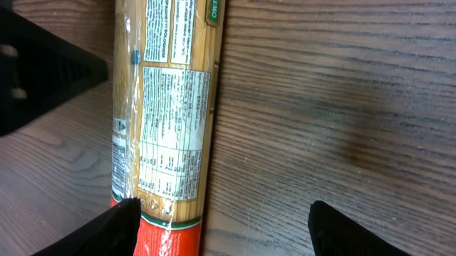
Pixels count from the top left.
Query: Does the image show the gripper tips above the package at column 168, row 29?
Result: No.
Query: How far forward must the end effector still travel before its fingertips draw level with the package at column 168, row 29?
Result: 2.8 inches.
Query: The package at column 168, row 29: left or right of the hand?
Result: Left.
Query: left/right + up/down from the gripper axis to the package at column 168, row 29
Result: 1.3 inches to the left and 2.6 inches up.
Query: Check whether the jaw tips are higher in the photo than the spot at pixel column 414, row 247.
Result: Yes.
